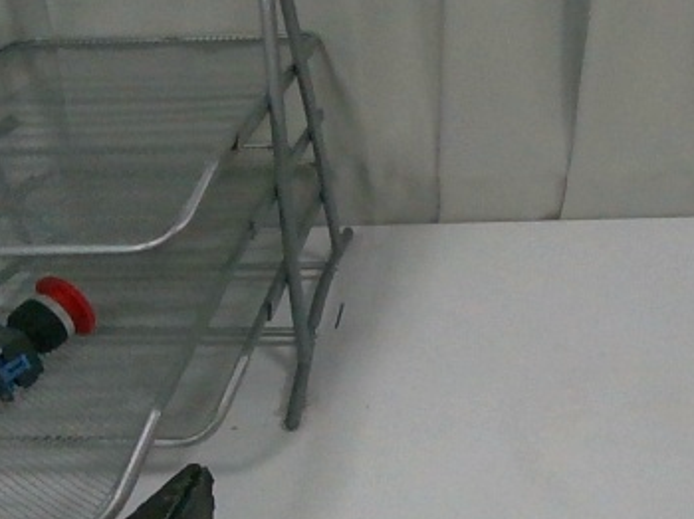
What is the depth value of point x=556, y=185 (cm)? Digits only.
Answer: 70.5
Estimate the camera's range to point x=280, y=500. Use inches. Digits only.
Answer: 17.9
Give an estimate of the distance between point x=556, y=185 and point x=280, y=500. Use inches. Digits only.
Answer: 15.6
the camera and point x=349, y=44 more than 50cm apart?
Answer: yes
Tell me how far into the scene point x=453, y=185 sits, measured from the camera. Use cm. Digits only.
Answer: 71.5
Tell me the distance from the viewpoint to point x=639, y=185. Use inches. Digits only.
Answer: 27.5
